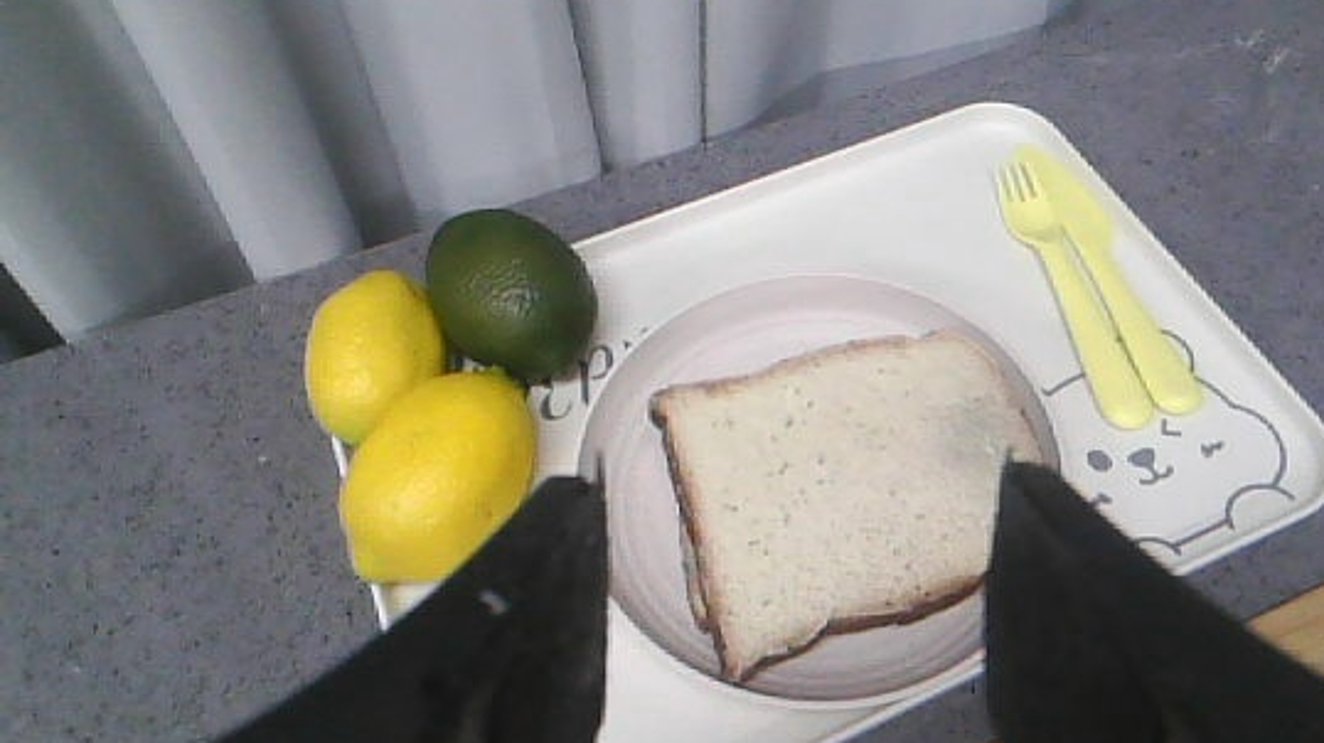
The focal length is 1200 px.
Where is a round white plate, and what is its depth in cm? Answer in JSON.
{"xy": [769, 321], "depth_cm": 55.2}
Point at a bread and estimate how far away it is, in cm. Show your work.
Pixel: (840, 468)
Edge pixels: (686, 538), (1040, 452)
Size in pixels = √((1040 − 686)² + (538 − 452)²) = 364 px
Real size ≈ 13.9 cm
Distance = focal length × real size / size in pixels = 1200 × 13.9 / 364 = 45.8 cm
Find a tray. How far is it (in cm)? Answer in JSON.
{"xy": [1194, 485], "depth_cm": 50.1}
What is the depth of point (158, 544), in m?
0.498
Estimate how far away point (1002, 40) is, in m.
0.705
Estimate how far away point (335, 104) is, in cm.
58.1
